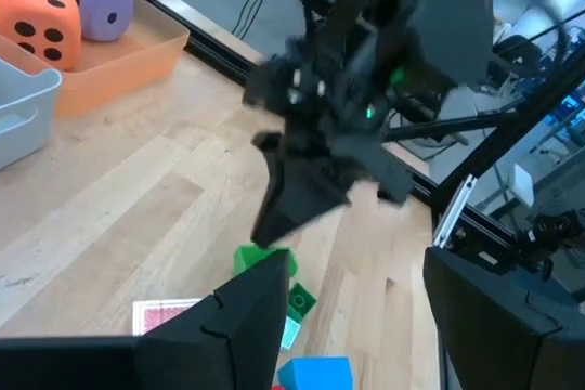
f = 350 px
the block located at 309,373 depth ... 31.9 centimetres.
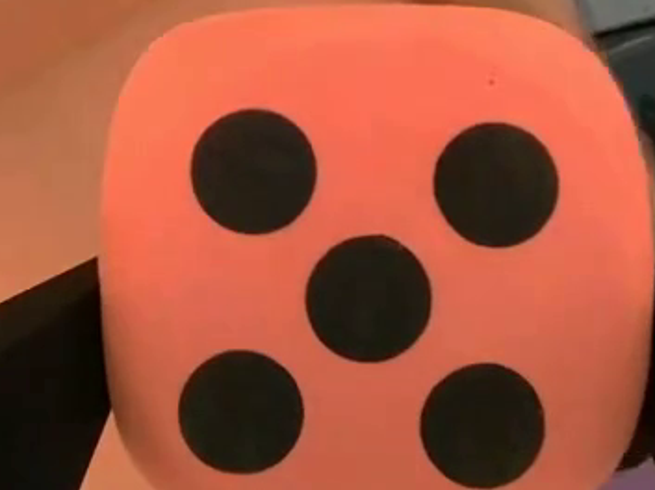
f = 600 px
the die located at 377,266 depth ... 7.8 centimetres.
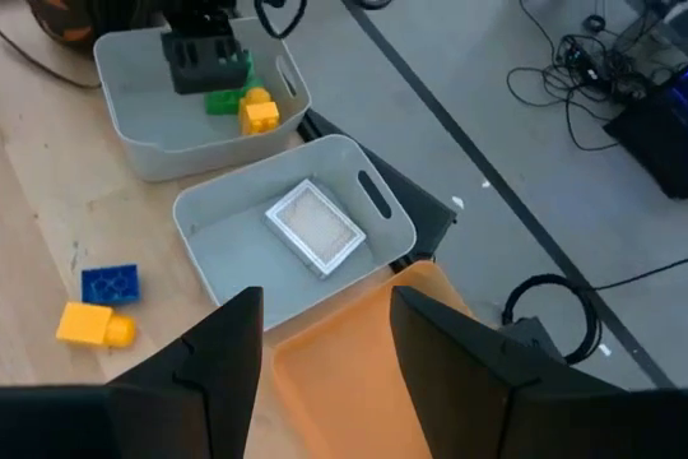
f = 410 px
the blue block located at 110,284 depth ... 36.9 centimetres.
